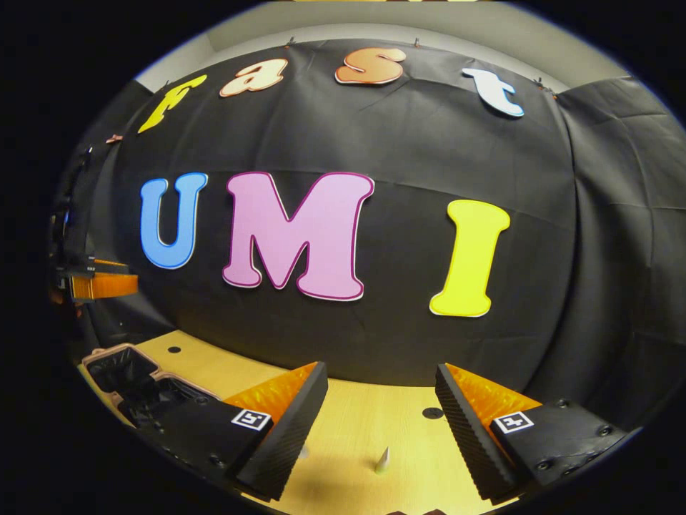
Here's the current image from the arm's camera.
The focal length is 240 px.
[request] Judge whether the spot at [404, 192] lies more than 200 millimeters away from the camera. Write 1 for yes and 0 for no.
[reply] 1
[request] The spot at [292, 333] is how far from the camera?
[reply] 554 millimeters
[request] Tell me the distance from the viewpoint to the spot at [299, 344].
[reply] 561 millimeters
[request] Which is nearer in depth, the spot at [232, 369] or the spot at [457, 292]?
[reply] The spot at [457, 292]
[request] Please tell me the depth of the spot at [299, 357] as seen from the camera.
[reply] 575 millimeters
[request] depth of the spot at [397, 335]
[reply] 507 millimeters
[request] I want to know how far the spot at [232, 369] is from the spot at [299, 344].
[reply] 277 millimeters
